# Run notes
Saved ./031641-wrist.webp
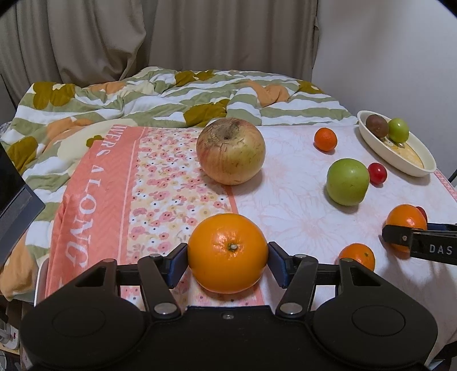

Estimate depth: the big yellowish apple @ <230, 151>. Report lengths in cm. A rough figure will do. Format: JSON {"value_cm": 19}
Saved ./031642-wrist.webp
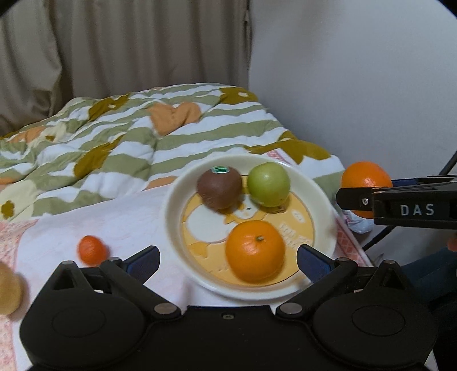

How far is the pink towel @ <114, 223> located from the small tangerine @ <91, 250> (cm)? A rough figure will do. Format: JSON {"value_cm": 6}
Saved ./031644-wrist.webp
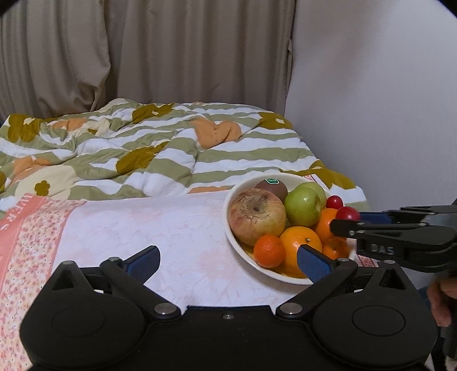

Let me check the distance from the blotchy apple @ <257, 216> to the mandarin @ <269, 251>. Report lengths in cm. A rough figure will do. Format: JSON {"value_cm": 4}
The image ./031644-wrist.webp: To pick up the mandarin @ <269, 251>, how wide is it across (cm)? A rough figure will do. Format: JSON {"value_cm": 4}
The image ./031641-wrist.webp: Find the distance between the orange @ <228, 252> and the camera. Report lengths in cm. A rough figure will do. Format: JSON {"value_cm": 13}
